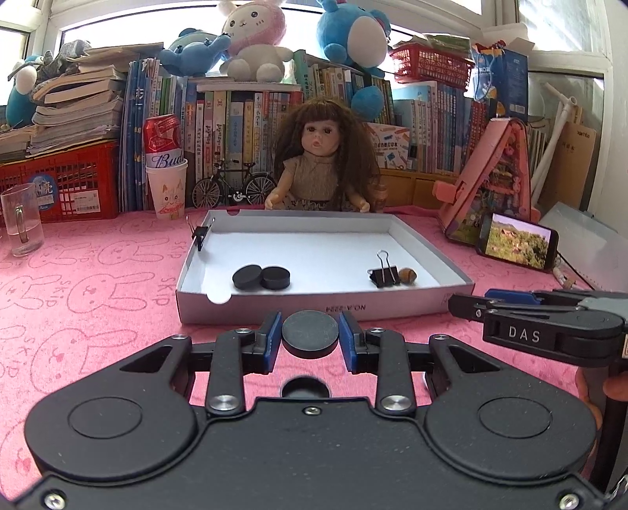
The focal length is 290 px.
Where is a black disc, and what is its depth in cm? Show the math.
Location: (275, 278)
Edge pixels: (261, 278), (289, 278)
Apparent size = 289 − 261 = 28 px
Actual size ≈ 3.0 cm
Depth = focal length × actual size ÷ apparent size = 290 × 3.0 ÷ 28 = 31.1 cm
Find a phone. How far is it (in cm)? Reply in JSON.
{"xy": [522, 243], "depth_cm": 43.2}
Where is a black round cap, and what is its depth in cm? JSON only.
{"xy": [247, 277], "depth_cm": 30.2}
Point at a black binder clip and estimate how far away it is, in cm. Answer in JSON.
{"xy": [387, 277], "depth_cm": 34.3}
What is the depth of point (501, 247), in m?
0.446
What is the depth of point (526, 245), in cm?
42.9
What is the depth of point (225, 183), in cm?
55.8
